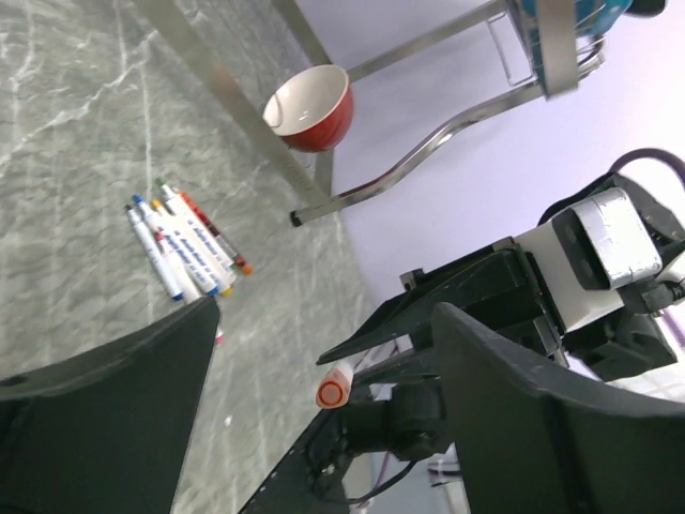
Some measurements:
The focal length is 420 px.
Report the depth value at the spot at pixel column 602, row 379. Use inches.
Close to 12.3 in.
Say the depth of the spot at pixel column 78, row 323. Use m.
The depth is 0.278 m.
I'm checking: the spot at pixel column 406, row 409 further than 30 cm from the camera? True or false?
True
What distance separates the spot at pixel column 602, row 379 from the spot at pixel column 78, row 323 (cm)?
About 37.6 cm apart.
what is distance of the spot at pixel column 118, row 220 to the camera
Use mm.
About 328 mm.
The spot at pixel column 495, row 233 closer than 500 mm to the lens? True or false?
False
